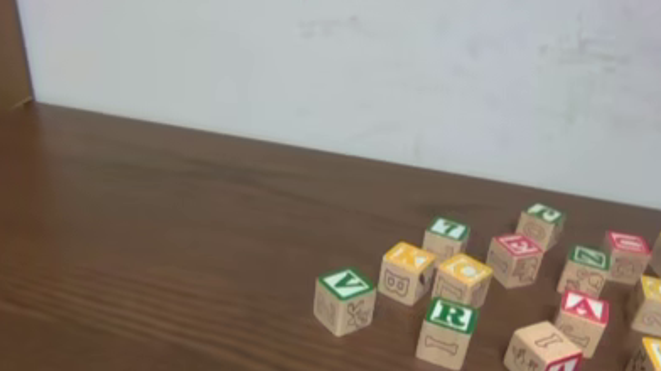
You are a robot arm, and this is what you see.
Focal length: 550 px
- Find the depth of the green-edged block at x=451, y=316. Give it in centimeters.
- Approx. 34.3 cm.
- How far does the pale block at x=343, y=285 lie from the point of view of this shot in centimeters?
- Approx. 36.3 cm.
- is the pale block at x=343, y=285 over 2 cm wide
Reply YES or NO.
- YES.
